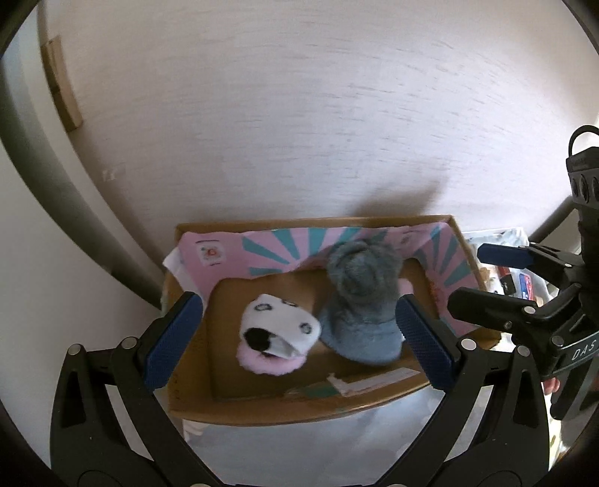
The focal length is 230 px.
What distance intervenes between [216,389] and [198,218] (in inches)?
8.64

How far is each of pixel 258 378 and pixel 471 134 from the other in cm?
39.6

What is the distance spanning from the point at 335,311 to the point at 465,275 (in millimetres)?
174

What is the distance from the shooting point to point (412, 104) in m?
0.188

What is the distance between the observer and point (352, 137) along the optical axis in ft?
0.726

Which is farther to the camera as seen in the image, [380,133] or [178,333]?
[380,133]

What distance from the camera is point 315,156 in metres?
0.239

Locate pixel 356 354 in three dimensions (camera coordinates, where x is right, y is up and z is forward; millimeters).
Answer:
(63, -116, 225)

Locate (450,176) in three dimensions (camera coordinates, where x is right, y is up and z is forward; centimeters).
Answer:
(21.2, 10.0, 26.1)

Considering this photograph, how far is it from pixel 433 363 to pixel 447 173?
28.5cm

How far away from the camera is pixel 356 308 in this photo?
0.228m

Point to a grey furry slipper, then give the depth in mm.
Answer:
[361,311], 226 mm

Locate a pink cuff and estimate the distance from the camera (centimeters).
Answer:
(274, 365), 20.5 centimeters

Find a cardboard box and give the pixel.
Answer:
(262,407)

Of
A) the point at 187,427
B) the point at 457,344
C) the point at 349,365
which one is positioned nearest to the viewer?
the point at 457,344

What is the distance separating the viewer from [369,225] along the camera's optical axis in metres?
0.249

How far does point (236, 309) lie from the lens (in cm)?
26.7

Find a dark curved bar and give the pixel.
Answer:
(56,157)

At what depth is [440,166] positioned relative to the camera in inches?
9.77

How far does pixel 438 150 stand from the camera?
229 millimetres

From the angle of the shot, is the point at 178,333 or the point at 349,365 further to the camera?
the point at 349,365
